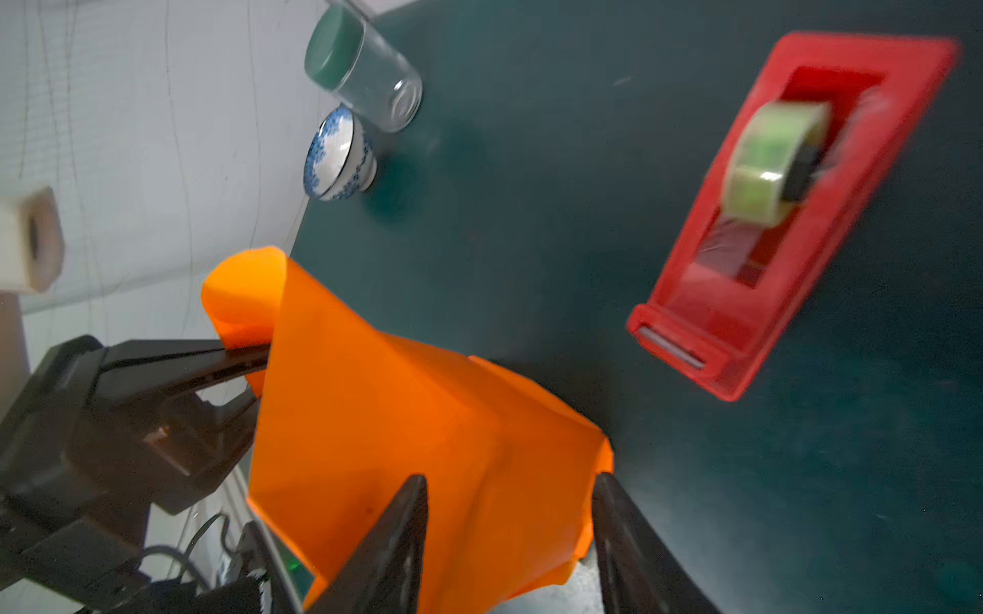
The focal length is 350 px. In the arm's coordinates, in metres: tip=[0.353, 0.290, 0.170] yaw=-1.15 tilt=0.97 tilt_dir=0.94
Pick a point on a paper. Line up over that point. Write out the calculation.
Paper: at (383, 425)
Where the gripper would land: (649, 453)
Error right in the picture ~ -0.035 m
Error up in the picture ~ 0.017 m
Picture right, in the arm's axes = (cos(yaw), sin(yaw)) = (cos(-1.15), sin(-1.15)) = (0.408, -0.913)
Picture up, in the arm's axes = (-sin(yaw), cos(yaw)) = (0.913, 0.408)
Move = error right * picture right + error up * picture up = -0.035 * (0.408, -0.913) + 0.017 * (0.913, 0.408) = (0.001, 0.039) m
Target = tip + move = (0.353, 0.290) + (0.001, 0.039) = (0.354, 0.329) m
Length of the move = sqrt(0.001**2 + 0.039**2) = 0.039 m
Lined up before the move (within 0.02 m)? 0.039 >= 0.02, so no
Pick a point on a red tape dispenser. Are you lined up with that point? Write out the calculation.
Red tape dispenser: at (787, 213)
Where the gripper would land: (649, 453)
Error right in the picture ~ 0.085 m
Error up in the picture ~ 0.097 m
Picture right, in the arm's axes = (cos(yaw), sin(yaw)) = (cos(-1.15), sin(-1.15)) = (0.408, -0.913)
Picture up, in the arm's axes = (-sin(yaw), cos(yaw)) = (0.913, 0.408)
Move = error right * picture right + error up * picture up = 0.085 * (0.408, -0.913) + 0.097 * (0.913, 0.408) = (0.123, -0.038) m
Target = tip + move = (0.353, 0.290) + (0.123, -0.038) = (0.476, 0.252) m
Length of the move = sqrt(0.123**2 + (-0.038)**2) = 0.129 m
Lined up (within 0.02 m)? 0.129 >= 0.02, so no
